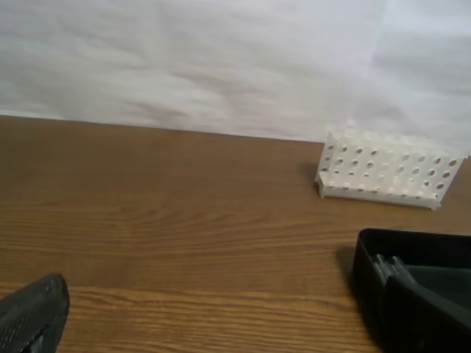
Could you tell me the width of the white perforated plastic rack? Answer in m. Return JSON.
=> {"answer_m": 0.100}
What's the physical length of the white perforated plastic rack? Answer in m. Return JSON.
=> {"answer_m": 0.189}
